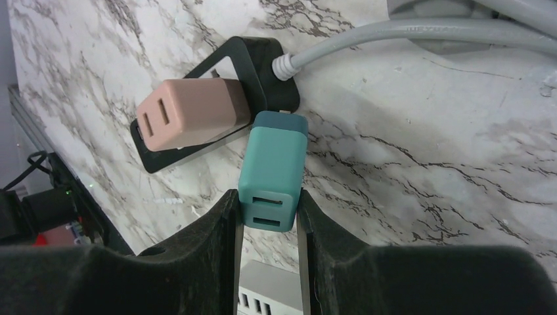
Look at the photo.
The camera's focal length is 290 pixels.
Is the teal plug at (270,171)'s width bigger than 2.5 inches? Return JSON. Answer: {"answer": false}
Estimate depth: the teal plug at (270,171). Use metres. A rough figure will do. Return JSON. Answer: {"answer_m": 0.12}
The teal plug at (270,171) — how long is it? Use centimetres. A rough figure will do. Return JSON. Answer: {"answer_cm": 5}
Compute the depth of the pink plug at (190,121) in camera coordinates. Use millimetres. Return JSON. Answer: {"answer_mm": 128}
